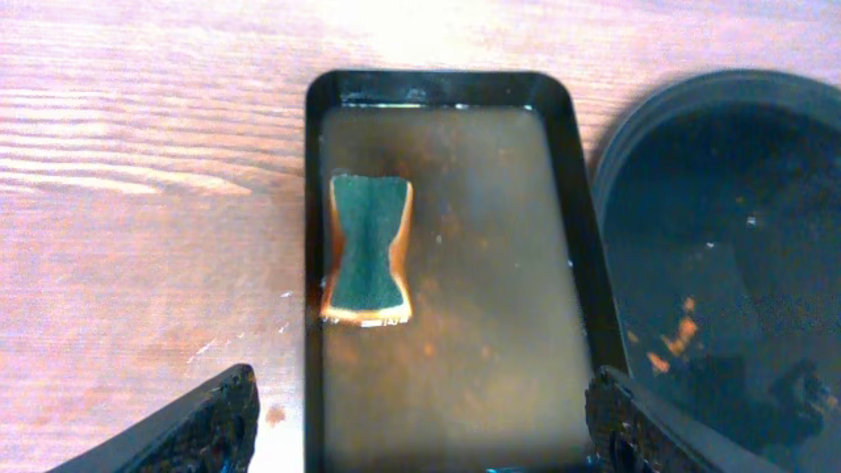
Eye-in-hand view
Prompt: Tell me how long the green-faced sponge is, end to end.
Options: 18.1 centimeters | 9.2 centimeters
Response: 9.2 centimeters

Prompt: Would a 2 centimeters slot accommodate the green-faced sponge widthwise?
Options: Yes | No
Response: No

